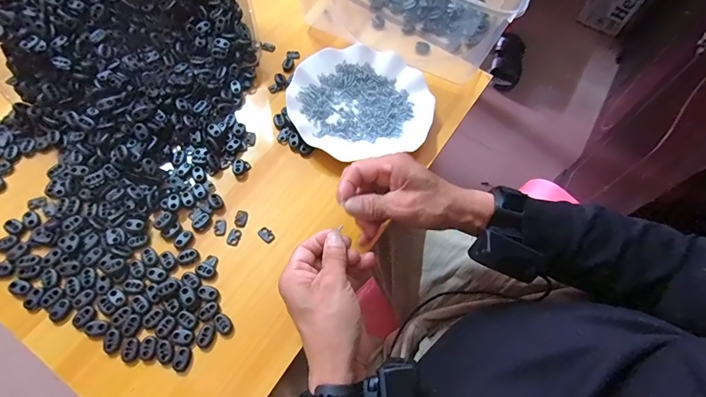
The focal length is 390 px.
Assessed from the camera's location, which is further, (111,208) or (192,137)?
(192,137)

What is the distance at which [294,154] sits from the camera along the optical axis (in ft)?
1.580

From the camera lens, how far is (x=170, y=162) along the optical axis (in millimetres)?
460

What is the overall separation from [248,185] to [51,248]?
0.207 metres

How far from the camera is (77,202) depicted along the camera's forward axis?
42.5cm

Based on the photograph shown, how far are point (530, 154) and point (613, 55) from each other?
0.708 metres

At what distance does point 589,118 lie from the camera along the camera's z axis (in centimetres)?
136.4

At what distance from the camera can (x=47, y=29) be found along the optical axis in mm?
457

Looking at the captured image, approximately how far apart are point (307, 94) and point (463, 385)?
37.1 centimetres

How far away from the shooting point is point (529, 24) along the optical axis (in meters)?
1.613

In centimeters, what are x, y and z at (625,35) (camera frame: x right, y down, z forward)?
(102.0, -61.1, 146.4)

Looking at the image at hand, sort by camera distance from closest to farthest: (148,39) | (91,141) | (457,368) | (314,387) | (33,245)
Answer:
(314,387), (457,368), (33,245), (91,141), (148,39)

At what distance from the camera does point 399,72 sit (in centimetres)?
53.5

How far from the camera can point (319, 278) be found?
33.8 centimetres

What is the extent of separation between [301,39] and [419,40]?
18.0 cm

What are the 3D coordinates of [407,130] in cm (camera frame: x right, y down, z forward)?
(6.9, -8.6, 49.5)

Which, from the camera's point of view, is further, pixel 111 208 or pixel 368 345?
pixel 368 345

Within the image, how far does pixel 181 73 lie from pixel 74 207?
205mm

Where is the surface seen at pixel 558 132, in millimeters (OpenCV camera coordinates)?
(693, -224, 1316)

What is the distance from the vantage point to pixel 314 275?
0.351 m

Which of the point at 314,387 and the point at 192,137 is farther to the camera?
the point at 192,137

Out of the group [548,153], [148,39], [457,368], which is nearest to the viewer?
[457,368]

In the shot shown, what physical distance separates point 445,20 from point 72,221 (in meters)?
0.564
